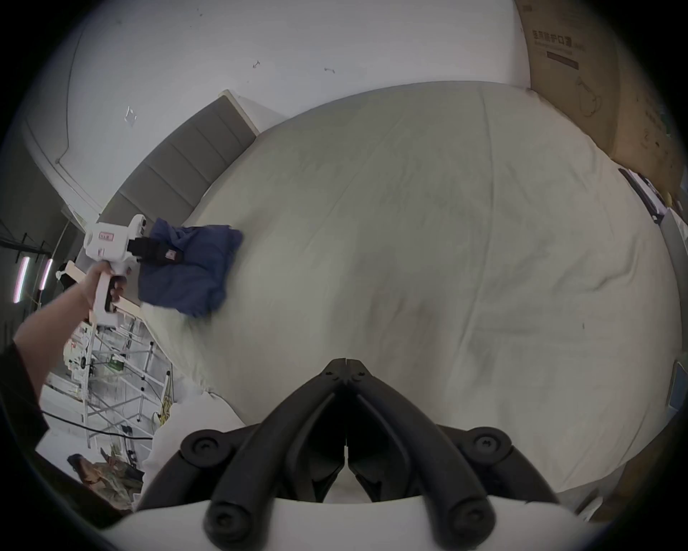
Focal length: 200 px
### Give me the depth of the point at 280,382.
Roughly 0.203 m

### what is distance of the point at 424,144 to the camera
Roughly 0.307 m

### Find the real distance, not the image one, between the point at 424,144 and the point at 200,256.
Roughly 0.458 m

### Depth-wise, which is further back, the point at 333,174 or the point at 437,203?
The point at 333,174

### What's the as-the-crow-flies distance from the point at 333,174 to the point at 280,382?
Roughly 0.350 m

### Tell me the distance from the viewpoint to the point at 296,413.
Roughly 0.061 m

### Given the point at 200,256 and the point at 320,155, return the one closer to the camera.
The point at 200,256

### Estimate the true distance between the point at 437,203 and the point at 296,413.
Roughly 0.264 m

